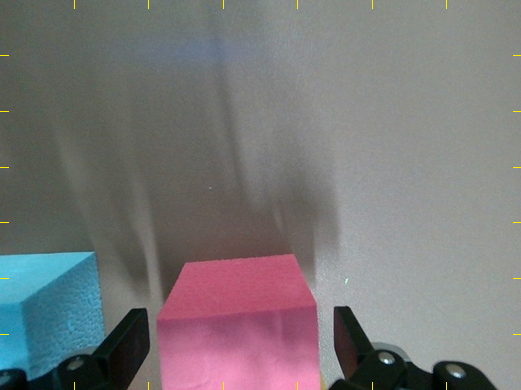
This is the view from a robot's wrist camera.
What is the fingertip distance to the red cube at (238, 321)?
5.2 cm.
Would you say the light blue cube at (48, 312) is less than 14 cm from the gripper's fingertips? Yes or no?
Yes.
